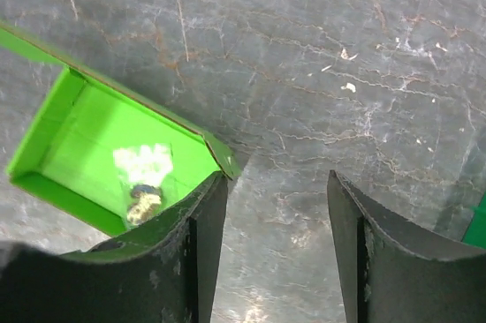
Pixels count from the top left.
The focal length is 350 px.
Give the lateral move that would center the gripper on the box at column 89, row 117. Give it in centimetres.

left: 13.6

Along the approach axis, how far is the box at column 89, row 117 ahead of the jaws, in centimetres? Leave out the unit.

9.0

